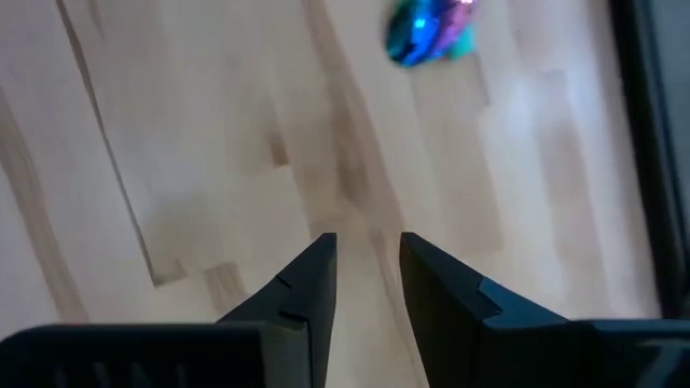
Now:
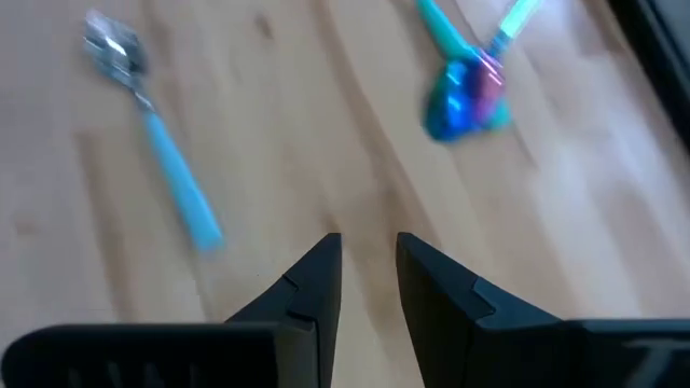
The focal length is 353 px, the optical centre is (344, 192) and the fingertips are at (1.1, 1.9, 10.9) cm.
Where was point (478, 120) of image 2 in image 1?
[441, 46]
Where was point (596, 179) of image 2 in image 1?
[541, 116]
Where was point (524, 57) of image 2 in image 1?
out of view
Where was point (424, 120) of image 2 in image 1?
[385, 41]
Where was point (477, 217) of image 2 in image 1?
[426, 147]
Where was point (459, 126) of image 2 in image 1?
[422, 52]
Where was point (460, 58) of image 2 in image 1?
out of view
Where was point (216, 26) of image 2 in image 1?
out of view
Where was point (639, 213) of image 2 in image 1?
[572, 152]
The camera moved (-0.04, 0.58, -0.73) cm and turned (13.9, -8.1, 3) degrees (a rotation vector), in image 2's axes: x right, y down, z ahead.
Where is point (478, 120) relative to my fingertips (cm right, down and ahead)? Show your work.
Same point in image 1: (441, 46)
Lens distortion: small
Corrected for the turn = (441, 46) rotated by (-13.9, 8.1, -3) degrees = (483, 129)
Shift in y = 129 − 120 = 9 px, too small to triangulate
Depth by eye ≈ 23.4 cm
Right of the camera = (x − centre x) × depth / focal length = (478 − 344) × 23.4 / 353 = 8.9 cm
Down from the camera = (y − centre y) × depth / focal length = (120 − 192) × 23.4 / 353 = -4.8 cm
Offset = (right, down, depth) − fingertips = (8.9, -4.8, 23.4) − (1.1, 1.9, 10.9) = (7.8, -6.7, 12.5) cm
Between the fingers? no
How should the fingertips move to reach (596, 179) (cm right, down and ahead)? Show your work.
Same point in image 1: (541, 116)
Lens distortion: small
Corrected for the turn = (541, 116) rotated by (-13.9, 8.1, -3) degrees = (603, 188)
Shift in y = 188 − 179 = 9 px, too small to triangulate
Depth by eye ≈ 24.9 cm
Right of the camera ≈ 18.0 cm
Down from the camera ≈ -1.0 cm
Offset = (right, down, depth) − fingertips = (18.0, -1.0, 24.9) − (1.1, 1.9, 10.9) = (16.9, -2.9, 14.0) cm
Between the fingers? no
